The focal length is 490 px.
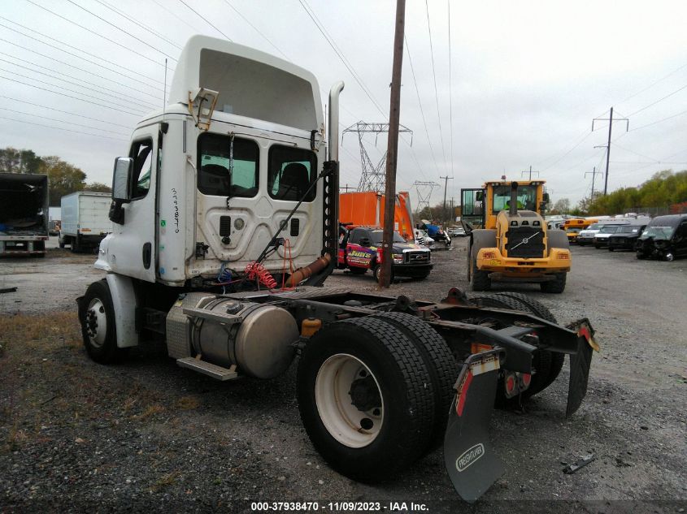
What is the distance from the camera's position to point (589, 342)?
378 centimetres

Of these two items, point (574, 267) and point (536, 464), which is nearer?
point (536, 464)

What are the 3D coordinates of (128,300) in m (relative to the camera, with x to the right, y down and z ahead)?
(-2.42, 0.49, 5.52)

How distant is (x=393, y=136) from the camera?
13219mm

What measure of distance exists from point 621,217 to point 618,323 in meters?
36.3

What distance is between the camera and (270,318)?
418cm

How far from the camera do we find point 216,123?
16.6 feet

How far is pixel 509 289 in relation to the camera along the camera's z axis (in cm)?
1402

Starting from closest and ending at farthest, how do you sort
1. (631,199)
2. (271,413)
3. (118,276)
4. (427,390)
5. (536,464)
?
(427,390)
(536,464)
(271,413)
(118,276)
(631,199)

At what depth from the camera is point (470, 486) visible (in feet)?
9.16

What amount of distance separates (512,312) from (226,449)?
246cm

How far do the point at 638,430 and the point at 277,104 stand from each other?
17.0ft

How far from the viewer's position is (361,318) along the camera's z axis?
3445mm

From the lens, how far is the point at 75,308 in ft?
31.2

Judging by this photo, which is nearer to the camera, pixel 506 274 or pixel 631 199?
pixel 506 274

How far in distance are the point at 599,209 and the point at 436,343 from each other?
76694mm

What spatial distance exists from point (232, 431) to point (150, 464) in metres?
0.70

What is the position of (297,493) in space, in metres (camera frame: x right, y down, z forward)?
(-0.28, 1.46, 3.04)

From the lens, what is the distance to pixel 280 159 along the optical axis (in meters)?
5.67

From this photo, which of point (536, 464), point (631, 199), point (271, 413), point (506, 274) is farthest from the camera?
point (631, 199)

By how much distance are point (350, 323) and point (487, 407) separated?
39.8 inches

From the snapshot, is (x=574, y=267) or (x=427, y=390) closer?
(x=427, y=390)

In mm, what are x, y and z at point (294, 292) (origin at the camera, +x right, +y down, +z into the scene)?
(-502, 368, 5059)
